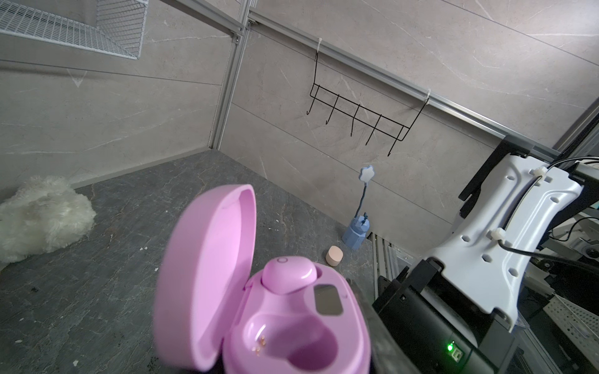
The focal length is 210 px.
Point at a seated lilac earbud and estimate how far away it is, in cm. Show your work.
Pixel: (290, 273)
Endpoints: (262, 277), (316, 272)
Size in the image = √((316 − 262)² + (277 − 272)²) = 54 px
Real size ≈ 2.1 cm
Distance = focal length × real size / size in the image = 210 × 2.1 / 54 = 8.2 cm
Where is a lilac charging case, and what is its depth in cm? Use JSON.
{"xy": [290, 326], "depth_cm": 6.2}
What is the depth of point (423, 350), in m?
0.069
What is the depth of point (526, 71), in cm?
56.5
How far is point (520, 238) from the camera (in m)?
0.176
